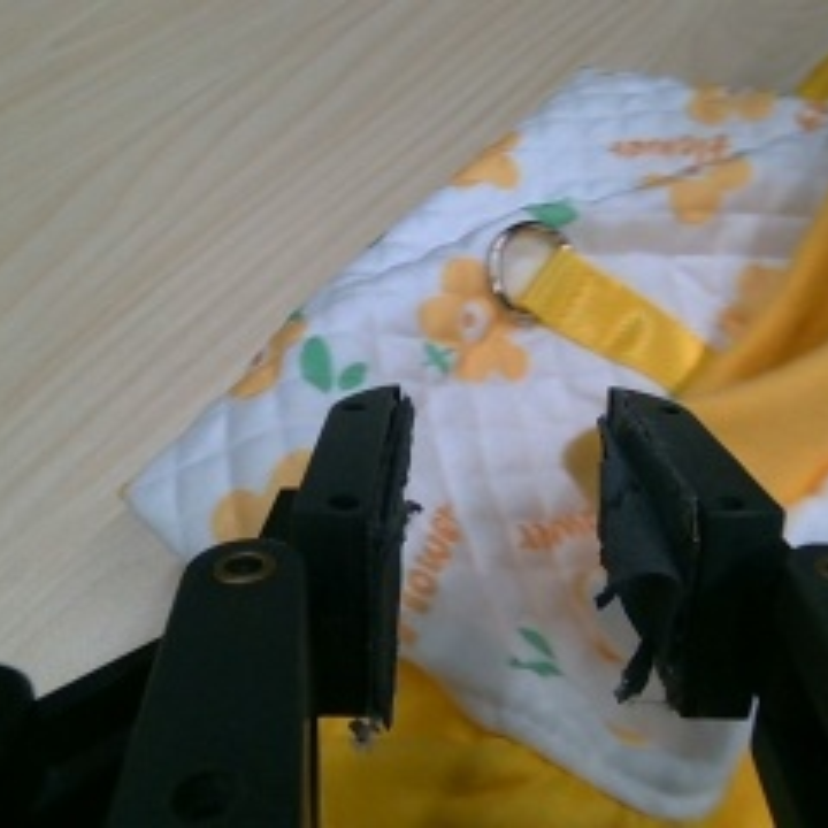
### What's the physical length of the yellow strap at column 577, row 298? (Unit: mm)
Looks like 41mm.

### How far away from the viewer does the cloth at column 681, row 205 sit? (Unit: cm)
The cloth at column 681, row 205 sits about 18cm away.

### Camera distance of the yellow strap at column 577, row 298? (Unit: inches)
Around 7in.

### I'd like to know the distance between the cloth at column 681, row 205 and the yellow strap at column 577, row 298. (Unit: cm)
The distance is about 4cm.

